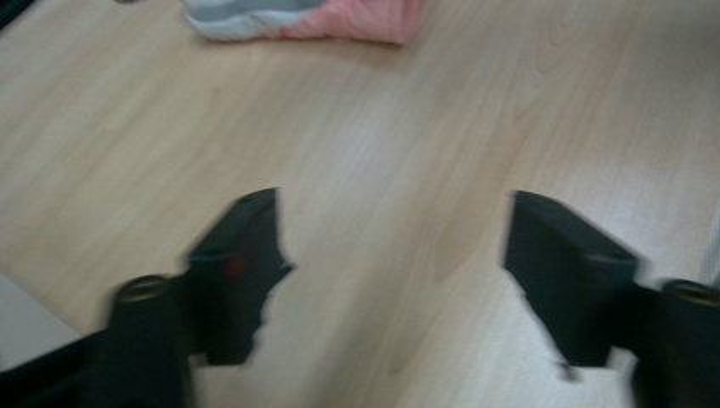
**Question:** What's the camera's distance to point column 279, row 70? Use a full sentence.
**Answer:** Measured from the camera, point column 279, row 70 is 0.297 metres away.

**Question:** How far is point column 331, row 351 located from point column 196, row 189? Use a full sentence.
**Answer:** As the crow flies, point column 331, row 351 to point column 196, row 189 is 0.148 metres.

**Question:** Which is closer to the camera if you compare point column 547, row 347 and point column 128, row 175? Use a full sentence.
**Answer:** Comparing how far point column 547, row 347 and point column 128, row 175 are from the camera, the nearer is point column 547, row 347.

**Question:** Okay, point column 168, row 369 versus point column 331, row 351: which one's closer to the camera? Use a full sentence.
**Answer:** Of point column 168, row 369 and point column 331, row 351, nearest the camera position is point column 168, row 369.

